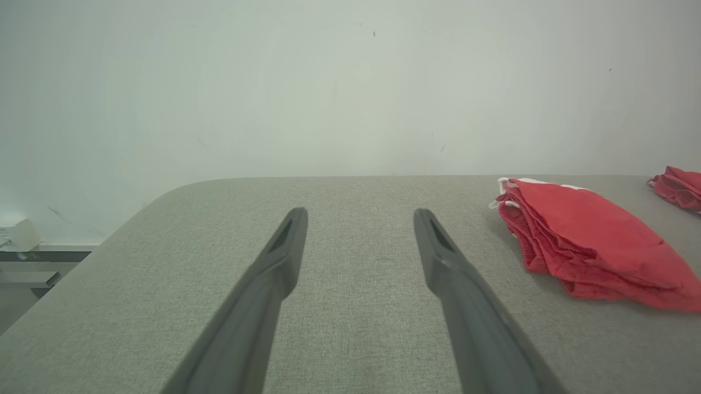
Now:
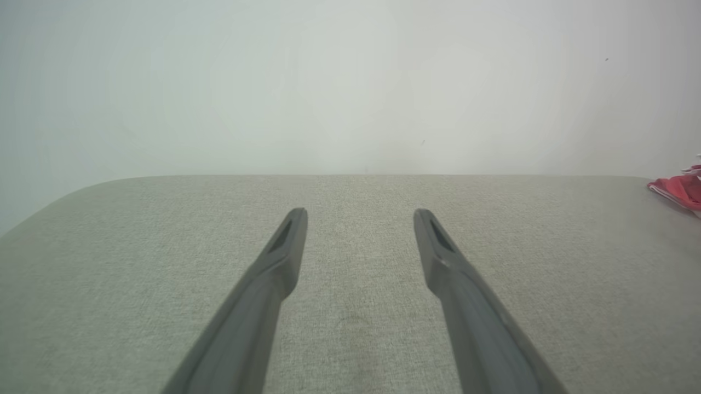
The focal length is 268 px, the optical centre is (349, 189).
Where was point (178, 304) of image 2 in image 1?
hidden
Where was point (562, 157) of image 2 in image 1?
[574, 159]
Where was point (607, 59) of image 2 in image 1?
[610, 69]
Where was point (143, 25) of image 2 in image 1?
[219, 64]
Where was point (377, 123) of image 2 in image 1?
[401, 134]
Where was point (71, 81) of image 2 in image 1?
[163, 107]
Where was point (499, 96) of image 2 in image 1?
[509, 107]
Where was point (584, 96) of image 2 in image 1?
[590, 103]
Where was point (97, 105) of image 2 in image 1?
[181, 125]
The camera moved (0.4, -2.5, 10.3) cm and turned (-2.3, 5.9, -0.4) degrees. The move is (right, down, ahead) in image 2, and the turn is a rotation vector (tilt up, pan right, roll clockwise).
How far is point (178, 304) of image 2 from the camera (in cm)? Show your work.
Match in image 1: hidden, so can't triangulate
Estimated depth ≈ 18.5 cm
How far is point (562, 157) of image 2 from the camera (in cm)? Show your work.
Match in image 1: (574, 159)
Lens distortion: too large to triangulate
Estimated depth ≈ 62.4 cm
